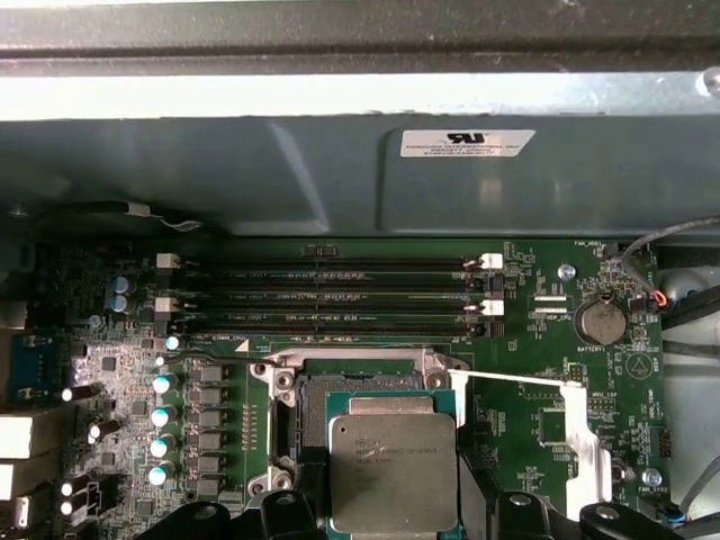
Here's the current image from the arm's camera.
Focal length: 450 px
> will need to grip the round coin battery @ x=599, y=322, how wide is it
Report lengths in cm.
2.3 cm
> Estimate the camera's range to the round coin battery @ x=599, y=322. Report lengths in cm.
20.4 cm
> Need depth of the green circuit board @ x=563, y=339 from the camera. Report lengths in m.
0.209 m
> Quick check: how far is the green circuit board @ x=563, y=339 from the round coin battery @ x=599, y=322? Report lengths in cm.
1.7 cm
